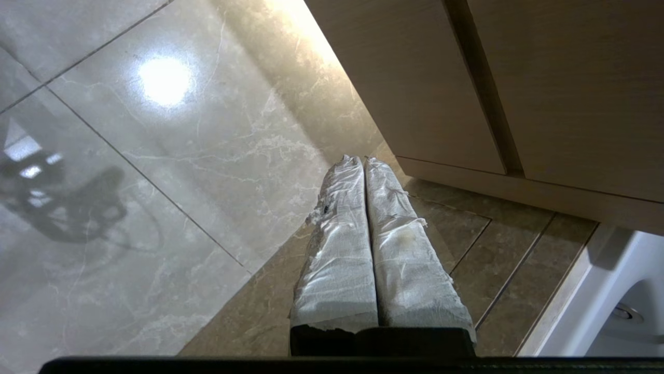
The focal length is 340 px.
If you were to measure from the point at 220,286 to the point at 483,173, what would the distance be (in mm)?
648

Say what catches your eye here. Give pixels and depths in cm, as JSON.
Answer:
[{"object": "floor tiles", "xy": [171, 156], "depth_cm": 70.9}]

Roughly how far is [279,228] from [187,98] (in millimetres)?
380

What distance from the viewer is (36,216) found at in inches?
24.10

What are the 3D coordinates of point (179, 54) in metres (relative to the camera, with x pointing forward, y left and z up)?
(0.681, 0.313, 0.277)

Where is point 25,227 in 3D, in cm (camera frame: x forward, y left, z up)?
(60.7, 55.9, -6.7)

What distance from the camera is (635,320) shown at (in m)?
0.669

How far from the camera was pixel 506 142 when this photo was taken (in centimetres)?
48.8

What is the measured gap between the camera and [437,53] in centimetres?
45.4

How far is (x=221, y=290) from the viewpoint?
82.7cm

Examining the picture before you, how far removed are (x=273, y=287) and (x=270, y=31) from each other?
0.593 metres

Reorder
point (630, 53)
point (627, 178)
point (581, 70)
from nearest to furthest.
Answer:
point (630, 53)
point (581, 70)
point (627, 178)

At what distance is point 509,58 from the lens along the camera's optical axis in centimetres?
38.6

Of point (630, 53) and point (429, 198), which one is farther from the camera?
point (429, 198)

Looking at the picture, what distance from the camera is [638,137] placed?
345 millimetres

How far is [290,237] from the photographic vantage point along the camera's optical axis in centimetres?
89.3

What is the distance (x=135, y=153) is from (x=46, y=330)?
38.6 cm

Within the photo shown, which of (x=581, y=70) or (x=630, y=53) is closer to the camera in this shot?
(x=630, y=53)
